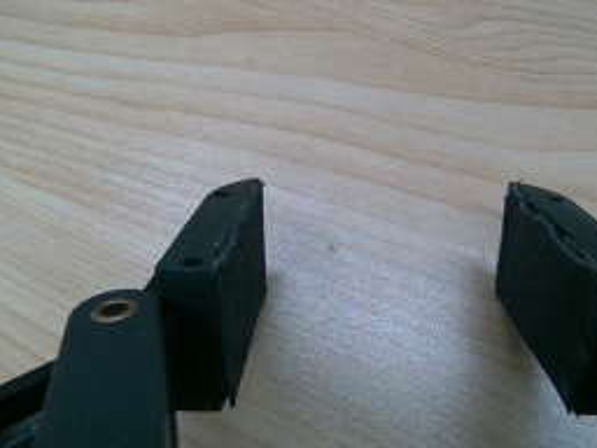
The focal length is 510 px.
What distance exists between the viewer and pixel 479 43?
0.15 m

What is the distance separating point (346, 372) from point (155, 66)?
0.345 feet

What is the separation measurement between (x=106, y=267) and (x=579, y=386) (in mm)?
97

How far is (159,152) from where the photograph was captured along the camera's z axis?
13.5 cm

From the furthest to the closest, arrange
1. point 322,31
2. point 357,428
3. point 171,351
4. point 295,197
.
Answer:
point 322,31
point 295,197
point 357,428
point 171,351

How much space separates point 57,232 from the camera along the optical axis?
123mm

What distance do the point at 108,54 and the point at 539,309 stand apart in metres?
0.14

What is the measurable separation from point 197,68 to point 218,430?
10.1 cm

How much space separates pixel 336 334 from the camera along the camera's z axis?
0.348 ft

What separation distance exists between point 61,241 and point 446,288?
8.9cm

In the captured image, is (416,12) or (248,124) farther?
(416,12)

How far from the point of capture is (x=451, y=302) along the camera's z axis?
108mm

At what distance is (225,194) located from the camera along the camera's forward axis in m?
0.09

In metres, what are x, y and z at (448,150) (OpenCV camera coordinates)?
(0.040, -0.019, 0.130)

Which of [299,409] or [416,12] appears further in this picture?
[416,12]

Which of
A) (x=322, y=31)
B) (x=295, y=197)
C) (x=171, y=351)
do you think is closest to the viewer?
(x=171, y=351)

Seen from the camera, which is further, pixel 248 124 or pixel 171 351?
pixel 248 124

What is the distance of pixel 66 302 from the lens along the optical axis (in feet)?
0.37

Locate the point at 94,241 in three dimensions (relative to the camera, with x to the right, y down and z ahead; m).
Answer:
(-0.047, 0.004, 0.121)

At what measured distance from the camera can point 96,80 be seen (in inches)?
5.92

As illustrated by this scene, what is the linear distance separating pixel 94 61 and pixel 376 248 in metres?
0.10

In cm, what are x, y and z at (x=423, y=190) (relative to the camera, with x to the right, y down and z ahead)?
(3.1, -0.8, 12.4)

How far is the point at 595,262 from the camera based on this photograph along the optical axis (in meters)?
0.07
